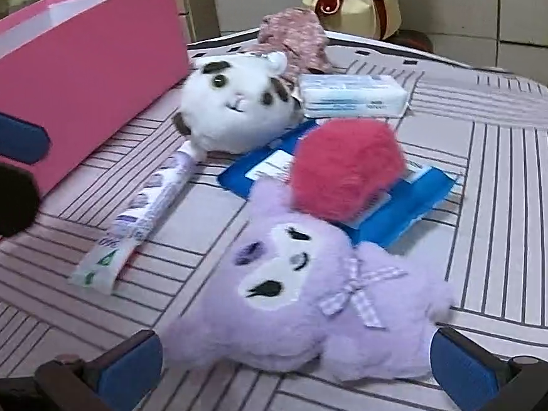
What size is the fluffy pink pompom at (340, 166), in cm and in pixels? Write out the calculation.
Actual size ≈ 5.9 cm
Edges: (294, 207), (388, 125)
Size in pixels = √((388 - 294)² + (207 - 125)²) = 125 px
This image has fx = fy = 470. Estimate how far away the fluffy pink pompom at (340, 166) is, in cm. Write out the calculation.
Depth = focal length × actual size / size in pixels = 470 × 5.9 / 125 = 22.2 cm
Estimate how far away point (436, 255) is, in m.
0.236
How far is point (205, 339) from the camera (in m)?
0.183
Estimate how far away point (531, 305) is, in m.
0.204
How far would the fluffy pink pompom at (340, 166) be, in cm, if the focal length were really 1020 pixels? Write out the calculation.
Depth = focal length × actual size / size in pixels = 1020 × 5.9 / 125 = 48.1 cm
